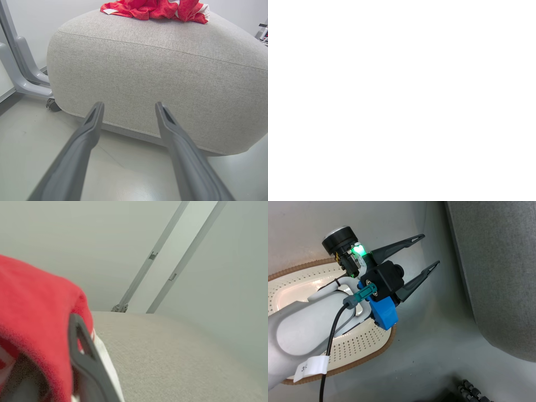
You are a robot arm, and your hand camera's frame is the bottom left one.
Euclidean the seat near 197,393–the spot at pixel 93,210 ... 24 inches
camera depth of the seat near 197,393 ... 17 inches
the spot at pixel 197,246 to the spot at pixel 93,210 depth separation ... 17 inches
